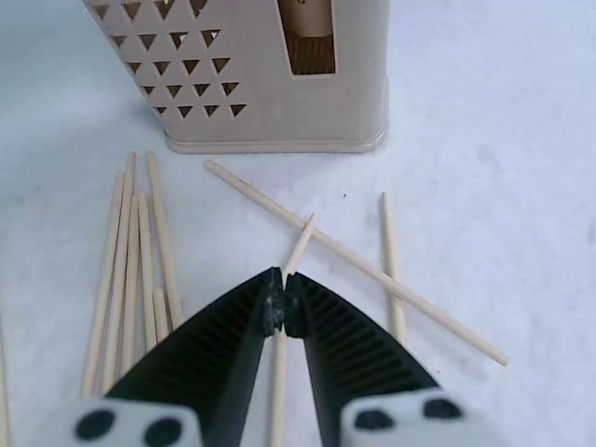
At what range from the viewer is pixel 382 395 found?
0.08 metres

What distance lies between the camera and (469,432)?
72mm

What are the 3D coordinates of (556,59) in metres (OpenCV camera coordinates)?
(0.169, -0.102, 0.271)

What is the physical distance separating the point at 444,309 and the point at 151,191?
0.619 feet

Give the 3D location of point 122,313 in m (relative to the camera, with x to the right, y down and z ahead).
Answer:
(-0.091, 0.051, 0.228)

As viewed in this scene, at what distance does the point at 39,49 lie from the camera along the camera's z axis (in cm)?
38.5

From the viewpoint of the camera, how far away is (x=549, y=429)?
0.559 ft

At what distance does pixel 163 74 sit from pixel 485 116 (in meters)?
0.19

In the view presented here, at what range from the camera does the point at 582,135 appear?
0.24 metres

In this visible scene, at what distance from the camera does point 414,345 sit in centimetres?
19.7

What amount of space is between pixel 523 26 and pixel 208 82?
0.728 ft

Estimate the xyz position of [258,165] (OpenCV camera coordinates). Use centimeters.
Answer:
(-2.2, -3.3, 26.8)

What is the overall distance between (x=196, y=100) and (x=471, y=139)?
161 mm

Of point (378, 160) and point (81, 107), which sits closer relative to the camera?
point (378, 160)

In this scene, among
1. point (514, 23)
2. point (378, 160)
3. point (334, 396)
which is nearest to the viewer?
point (334, 396)

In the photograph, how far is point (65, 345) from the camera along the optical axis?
0.22m

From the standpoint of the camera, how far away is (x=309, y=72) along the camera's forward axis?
0.21m

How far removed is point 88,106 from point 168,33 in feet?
0.54

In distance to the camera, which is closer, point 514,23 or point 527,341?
point 527,341

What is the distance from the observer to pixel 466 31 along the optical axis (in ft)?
0.98

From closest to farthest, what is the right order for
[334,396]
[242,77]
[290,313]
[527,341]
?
[334,396] → [290,313] → [527,341] → [242,77]

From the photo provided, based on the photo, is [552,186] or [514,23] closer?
[552,186]

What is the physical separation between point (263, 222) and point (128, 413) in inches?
6.85
